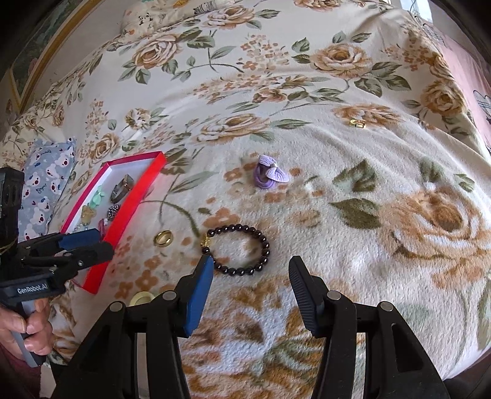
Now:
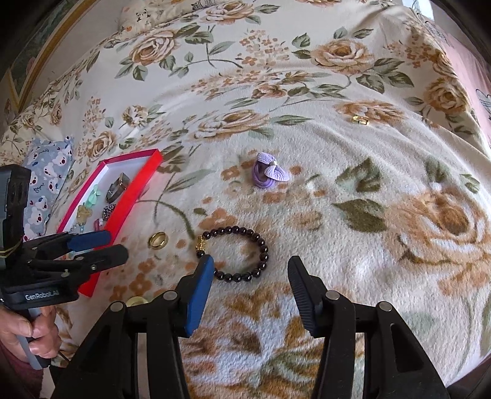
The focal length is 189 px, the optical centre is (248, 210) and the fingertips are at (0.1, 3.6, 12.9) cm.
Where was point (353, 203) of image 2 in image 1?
[349, 202]
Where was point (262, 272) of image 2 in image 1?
[264, 266]
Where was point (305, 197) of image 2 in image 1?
[304, 196]
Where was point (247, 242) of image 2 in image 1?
[249, 239]
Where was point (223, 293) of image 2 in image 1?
[227, 286]
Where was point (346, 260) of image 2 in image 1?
[343, 254]
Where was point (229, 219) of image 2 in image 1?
[232, 218]
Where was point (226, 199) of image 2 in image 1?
[229, 199]
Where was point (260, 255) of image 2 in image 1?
[262, 250]
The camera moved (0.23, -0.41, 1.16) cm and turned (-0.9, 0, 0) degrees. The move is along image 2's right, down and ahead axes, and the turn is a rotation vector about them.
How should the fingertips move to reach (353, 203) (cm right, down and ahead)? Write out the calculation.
Match in image 1: (349, 202)
Lens distortion: too large to triangulate
Depth ~ 15.7 cm
Right of the camera ~ 9.7 cm
Down from the camera ~ -0.7 cm
From the fingertips = (right, down, depth) - fingertips = (9.7, -0.7, 15.7) - (0.1, 3.6, 12.9) = (9.6, -4.3, 2.8) cm
Between the fingers? no
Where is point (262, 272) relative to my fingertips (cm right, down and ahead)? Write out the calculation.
Match in image 1: (264, 266)
Lens distortion: small
With the camera's turn undone = (264, 266) rotated by (0.9, 0, 0) degrees = (264, 263)
Disparity in y = 263 - 272 = -9 px, too small to triangulate
Depth ~ 14.1 cm
Right of the camera ~ 1.1 cm
Down from the camera ~ 4.8 cm
From the fingertips = (right, down, depth) - fingertips = (1.1, 4.8, 14.1) - (0.1, 3.6, 12.9) = (1.0, 1.2, 1.2) cm
Between the fingers? maybe
